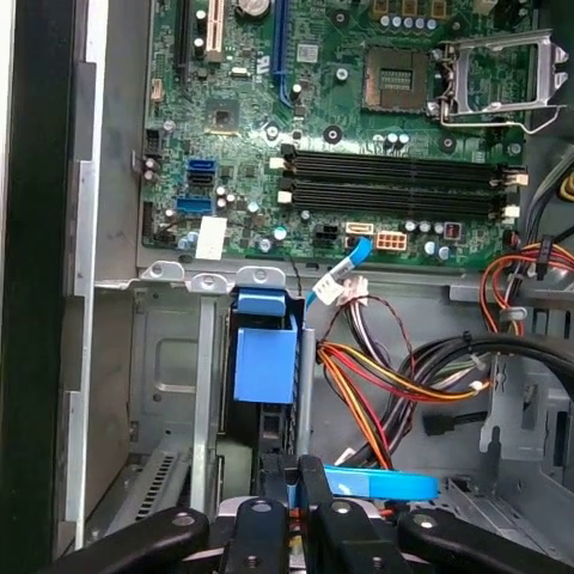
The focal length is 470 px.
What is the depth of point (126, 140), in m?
0.270
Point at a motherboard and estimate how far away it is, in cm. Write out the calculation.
Pixel: (299, 128)
Endpoints: (146, 120), (523, 135)
Size in the image = sqrt((523 - 146)^2 + (135 - 120)^2) = 377 px
True size ≈ 24.2 cm
Depth = focal length * true size / size in the image = 470 * 24.2 / 377 = 30.2 cm
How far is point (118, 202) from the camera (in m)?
0.267
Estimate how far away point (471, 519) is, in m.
0.274
